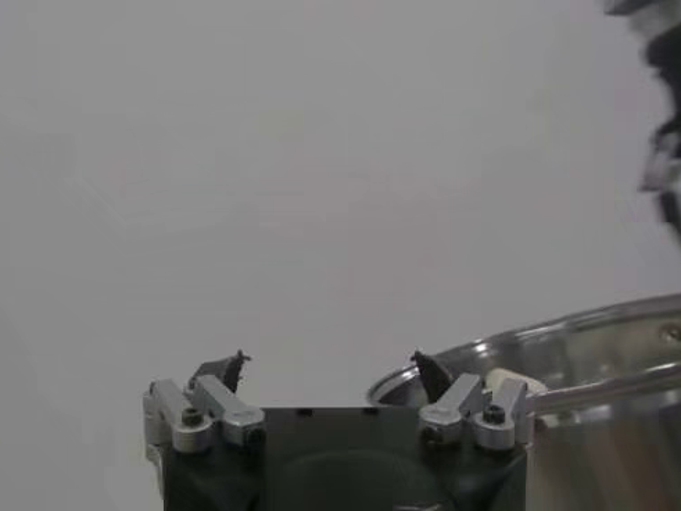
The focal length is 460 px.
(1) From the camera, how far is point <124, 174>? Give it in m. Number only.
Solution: 0.54
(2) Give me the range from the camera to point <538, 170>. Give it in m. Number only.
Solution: 0.69
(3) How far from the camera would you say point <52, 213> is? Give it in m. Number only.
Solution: 0.51
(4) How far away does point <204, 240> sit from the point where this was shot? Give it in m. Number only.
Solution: 0.55
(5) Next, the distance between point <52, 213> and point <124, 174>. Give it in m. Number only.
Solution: 0.09
